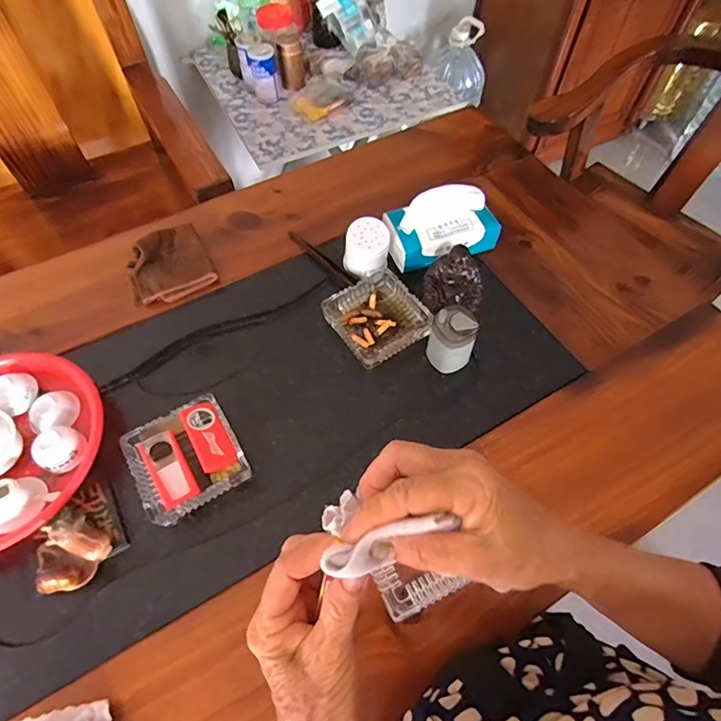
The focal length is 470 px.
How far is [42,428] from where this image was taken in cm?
58.3

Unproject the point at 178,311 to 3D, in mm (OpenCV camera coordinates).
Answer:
(-273, -74, 697)

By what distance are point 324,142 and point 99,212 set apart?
0.695m

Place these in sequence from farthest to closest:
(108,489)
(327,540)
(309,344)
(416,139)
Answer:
(416,139), (309,344), (108,489), (327,540)

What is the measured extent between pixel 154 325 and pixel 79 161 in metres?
0.853

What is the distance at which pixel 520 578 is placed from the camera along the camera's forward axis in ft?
0.808

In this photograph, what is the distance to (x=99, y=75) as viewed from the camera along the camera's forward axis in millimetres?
1296

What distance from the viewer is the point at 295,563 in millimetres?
272

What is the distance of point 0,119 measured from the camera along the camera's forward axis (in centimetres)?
110.7

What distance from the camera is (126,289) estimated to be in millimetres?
710

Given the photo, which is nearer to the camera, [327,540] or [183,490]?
[327,540]

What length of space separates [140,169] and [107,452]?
1041mm

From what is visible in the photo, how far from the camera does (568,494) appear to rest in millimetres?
558

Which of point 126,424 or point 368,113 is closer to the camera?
point 126,424

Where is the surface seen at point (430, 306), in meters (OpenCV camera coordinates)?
(0.099, -0.076, 0.655)

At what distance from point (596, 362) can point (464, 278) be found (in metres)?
0.214

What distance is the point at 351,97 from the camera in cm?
122.3

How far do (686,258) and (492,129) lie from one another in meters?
0.708

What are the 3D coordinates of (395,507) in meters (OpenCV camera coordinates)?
(0.019, 0.079, 0.250)

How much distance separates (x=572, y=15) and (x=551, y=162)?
54.9cm

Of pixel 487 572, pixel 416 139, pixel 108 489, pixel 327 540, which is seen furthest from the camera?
pixel 416 139

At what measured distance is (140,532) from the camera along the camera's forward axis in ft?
1.777

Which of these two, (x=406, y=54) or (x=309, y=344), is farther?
(x=406, y=54)
